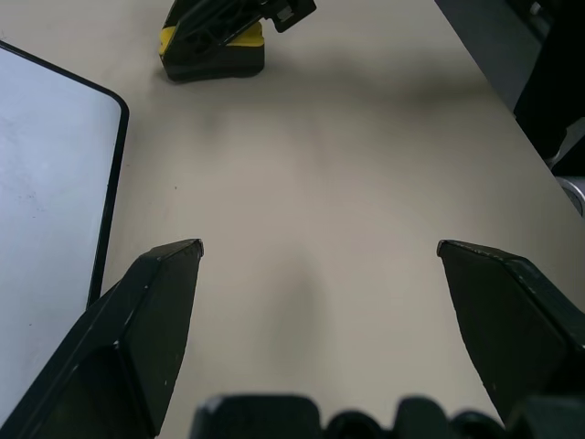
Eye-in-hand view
Prompt: Distance to the point at [314, 156] exceeds distance to the point at [138, 336] by how much? Tell me briefly.
Response: My estimate is 0.157 meters.

Prompt: Need depth of the point at [237, 70] from the camera. Tell me briefly.
Response: Estimated at 0.249 meters.

Prompt: Find the distance between the point at [453, 65] and the camera. Tell me briefly.
Response: About 0.280 meters from the camera.

Prompt: How far does the camera sit from the point at [558, 326]? Tell me briefly.
Response: 0.060 meters or so.

Prompt: the depth at the point at [307, 141]? Tell me briefly.
Response: About 0.225 meters from the camera.

